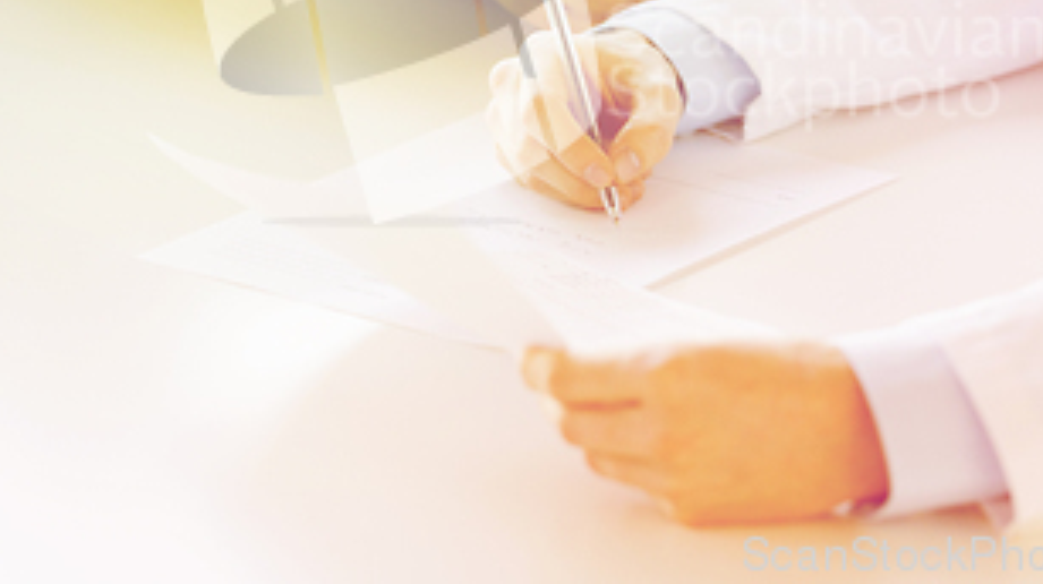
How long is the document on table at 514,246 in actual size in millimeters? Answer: about 314 mm
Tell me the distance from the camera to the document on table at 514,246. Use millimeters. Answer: about 884 mm
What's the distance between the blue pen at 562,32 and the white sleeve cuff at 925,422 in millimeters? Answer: about 275 mm
